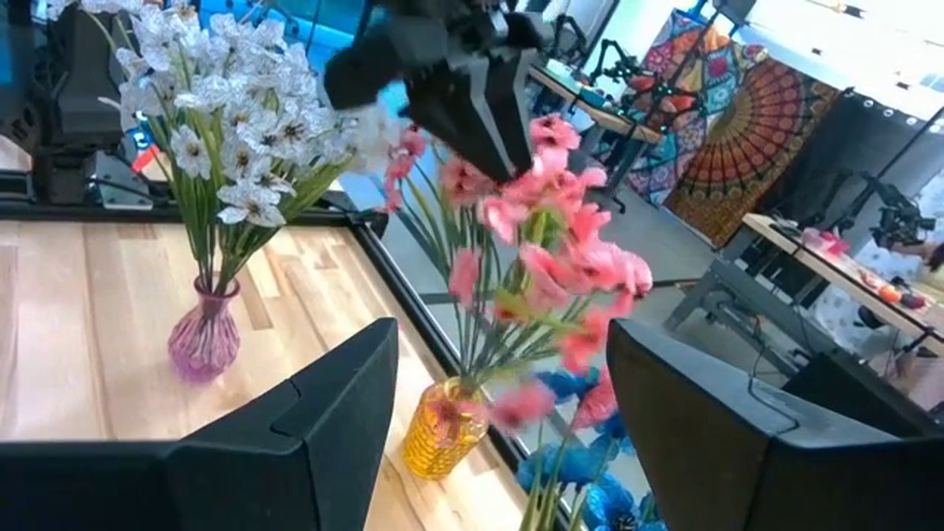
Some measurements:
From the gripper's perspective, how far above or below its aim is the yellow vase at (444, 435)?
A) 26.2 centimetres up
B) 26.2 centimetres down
B
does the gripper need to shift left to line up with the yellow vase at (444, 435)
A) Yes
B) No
A
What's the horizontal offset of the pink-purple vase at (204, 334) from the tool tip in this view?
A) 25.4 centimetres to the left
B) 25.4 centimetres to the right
A
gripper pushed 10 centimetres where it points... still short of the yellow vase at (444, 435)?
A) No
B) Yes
B
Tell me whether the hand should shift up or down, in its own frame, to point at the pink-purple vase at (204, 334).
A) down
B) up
A
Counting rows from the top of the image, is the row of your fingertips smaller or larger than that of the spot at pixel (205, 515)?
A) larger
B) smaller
B
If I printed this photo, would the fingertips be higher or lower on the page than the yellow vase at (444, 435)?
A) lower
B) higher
B
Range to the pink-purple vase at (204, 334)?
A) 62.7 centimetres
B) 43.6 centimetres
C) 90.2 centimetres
B
